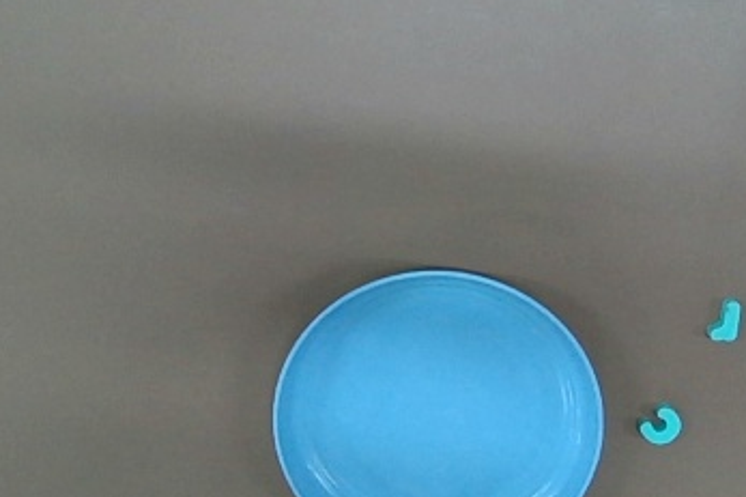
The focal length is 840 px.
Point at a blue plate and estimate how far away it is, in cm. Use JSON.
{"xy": [437, 407], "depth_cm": 51.7}
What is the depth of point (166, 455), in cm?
53.4
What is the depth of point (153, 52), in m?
0.477
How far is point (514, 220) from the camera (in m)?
0.493
